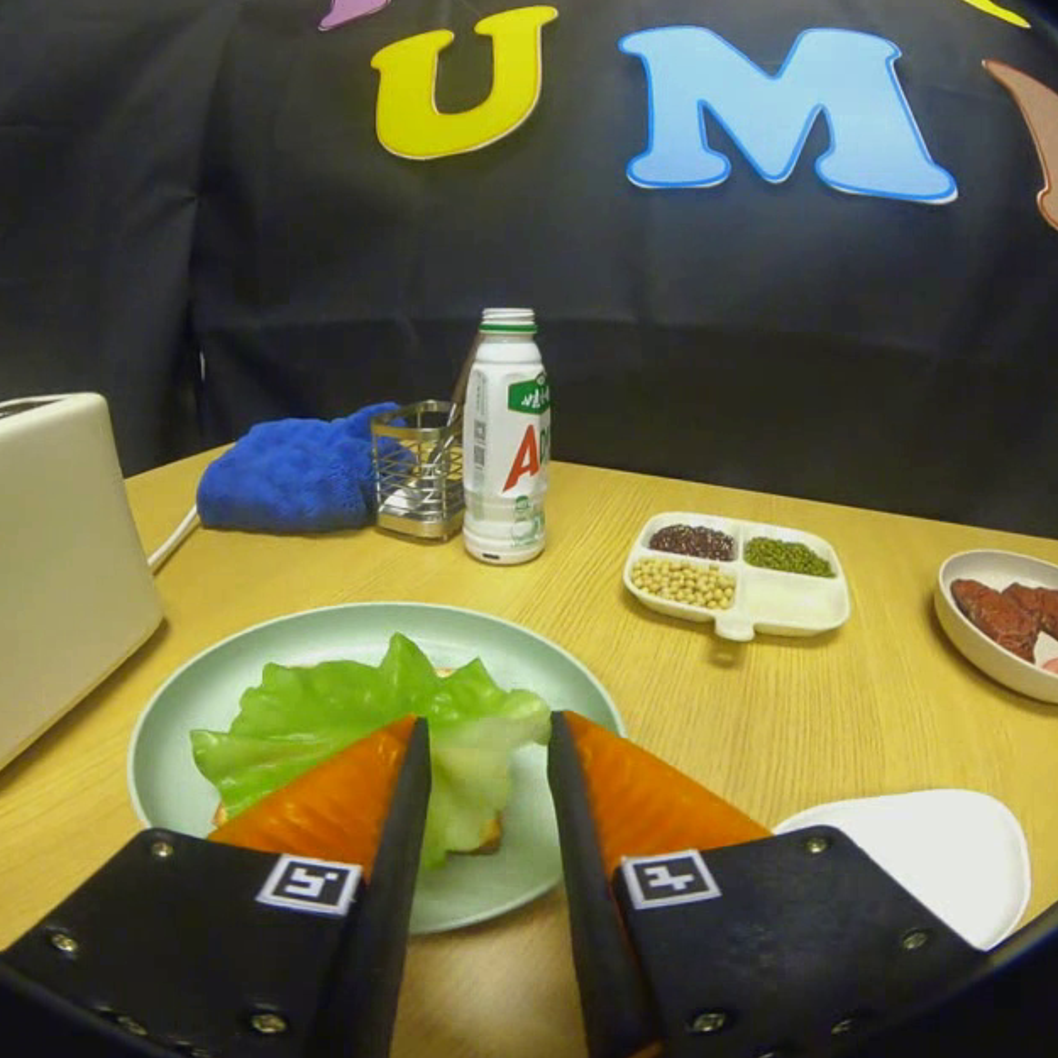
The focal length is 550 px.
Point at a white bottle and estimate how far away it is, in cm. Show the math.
Position in the image: (506, 439)
Edges: (461, 437), (549, 437)
Span in the image = 549 - 461 = 88 px
Real span ≈ 6.2 cm
Depth = focal length · real span / span in the image = 550 · 6.2 / 88 = 38.8 cm
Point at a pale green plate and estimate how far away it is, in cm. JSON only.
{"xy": [192, 701], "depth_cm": 20.2}
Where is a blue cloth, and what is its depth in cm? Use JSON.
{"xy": [295, 473], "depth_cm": 43.2}
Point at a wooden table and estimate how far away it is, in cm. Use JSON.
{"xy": [852, 701], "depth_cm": 23.8}
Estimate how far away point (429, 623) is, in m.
0.279
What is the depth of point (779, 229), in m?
0.441
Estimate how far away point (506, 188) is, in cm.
57.2
